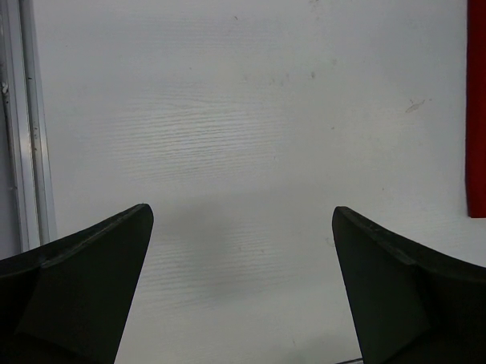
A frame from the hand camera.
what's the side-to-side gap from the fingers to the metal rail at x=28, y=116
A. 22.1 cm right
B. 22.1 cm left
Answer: B.
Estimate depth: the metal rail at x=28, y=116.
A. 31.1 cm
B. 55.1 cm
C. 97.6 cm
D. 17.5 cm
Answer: A.
